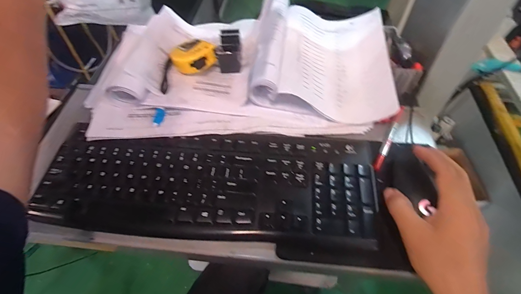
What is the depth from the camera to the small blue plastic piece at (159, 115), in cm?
39.3
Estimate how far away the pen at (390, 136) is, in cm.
39.7
